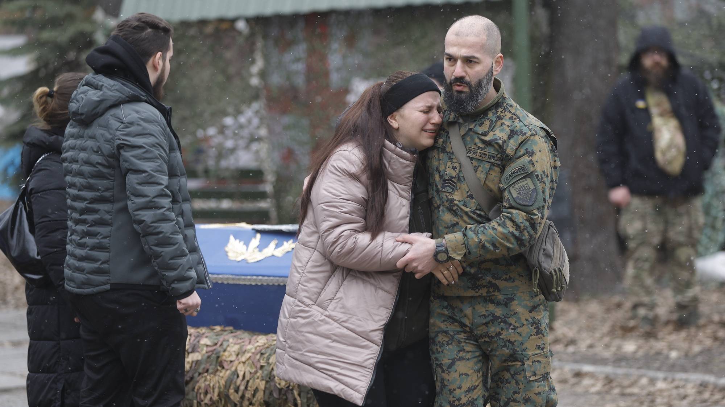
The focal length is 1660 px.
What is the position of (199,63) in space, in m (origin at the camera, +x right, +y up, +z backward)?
(-2.08, 1.79, -21.27)

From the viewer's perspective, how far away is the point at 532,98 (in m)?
19.8

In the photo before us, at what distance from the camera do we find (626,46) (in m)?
25.1

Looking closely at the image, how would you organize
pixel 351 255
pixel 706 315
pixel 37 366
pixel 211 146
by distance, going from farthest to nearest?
pixel 211 146 → pixel 706 315 → pixel 37 366 → pixel 351 255

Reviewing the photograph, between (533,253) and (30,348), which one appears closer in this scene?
(533,253)

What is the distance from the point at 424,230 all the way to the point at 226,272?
2947mm

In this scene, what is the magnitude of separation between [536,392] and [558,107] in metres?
12.9

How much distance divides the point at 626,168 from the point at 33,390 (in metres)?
7.47

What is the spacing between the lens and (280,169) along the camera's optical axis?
67.4ft

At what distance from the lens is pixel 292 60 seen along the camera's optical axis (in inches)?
802

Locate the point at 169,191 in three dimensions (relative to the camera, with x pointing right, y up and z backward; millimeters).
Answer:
(-849, 54, -7328)

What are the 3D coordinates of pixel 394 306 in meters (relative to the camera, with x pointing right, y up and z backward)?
(0.13, -0.43, -7.04)

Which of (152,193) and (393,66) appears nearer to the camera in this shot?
(152,193)

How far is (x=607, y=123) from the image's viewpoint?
15.1 m

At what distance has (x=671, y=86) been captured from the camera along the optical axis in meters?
14.7

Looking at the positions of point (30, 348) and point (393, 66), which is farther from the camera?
point (393, 66)

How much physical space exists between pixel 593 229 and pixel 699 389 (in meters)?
7.99

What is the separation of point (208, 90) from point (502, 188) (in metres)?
14.8

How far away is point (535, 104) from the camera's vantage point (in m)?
19.9

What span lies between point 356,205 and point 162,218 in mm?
830

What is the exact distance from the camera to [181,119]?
21516mm

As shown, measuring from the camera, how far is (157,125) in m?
7.27

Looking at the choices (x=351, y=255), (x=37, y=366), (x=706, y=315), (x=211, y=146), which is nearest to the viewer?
(x=351, y=255)
